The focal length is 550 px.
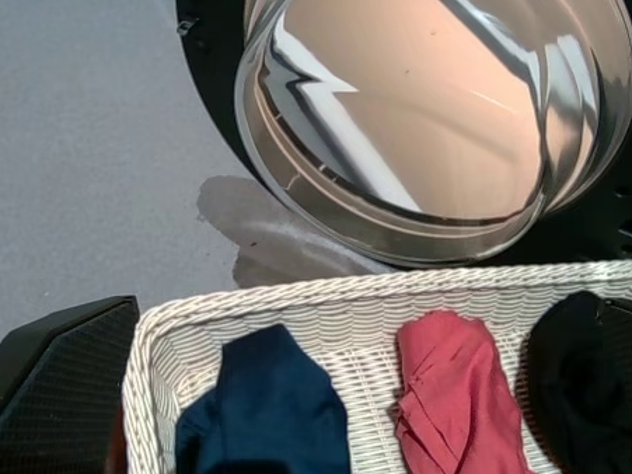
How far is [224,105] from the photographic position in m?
0.54

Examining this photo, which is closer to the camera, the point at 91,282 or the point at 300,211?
the point at 300,211

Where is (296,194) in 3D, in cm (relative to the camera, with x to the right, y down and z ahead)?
(-1.6, -3.5, 45.7)

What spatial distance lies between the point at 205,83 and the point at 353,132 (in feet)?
0.59

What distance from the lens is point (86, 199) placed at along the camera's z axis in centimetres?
84.5

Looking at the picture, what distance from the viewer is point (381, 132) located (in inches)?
16.13

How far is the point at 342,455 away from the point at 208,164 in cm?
66.4

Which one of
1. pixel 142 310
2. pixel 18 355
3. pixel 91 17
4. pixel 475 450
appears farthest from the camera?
pixel 91 17

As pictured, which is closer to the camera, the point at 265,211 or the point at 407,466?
the point at 407,466

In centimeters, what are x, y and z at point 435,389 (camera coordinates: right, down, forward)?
(8.2, 10.5, 37.5)

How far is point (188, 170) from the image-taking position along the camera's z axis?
89.7 cm

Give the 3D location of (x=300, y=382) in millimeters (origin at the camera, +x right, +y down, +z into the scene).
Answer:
(-10, 90, 337)

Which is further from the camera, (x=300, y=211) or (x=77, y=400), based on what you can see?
(x=300, y=211)

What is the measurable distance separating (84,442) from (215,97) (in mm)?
482

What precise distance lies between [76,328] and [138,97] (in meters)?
0.97

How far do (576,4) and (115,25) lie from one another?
964 mm

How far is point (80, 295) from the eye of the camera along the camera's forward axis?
2.476 ft

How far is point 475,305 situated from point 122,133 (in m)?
0.71

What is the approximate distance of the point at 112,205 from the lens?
2.770ft

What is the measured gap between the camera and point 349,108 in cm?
41.1

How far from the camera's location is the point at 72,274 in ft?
2.53

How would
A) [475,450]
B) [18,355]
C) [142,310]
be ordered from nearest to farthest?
[18,355], [475,450], [142,310]

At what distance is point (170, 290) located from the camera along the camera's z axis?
0.77 metres
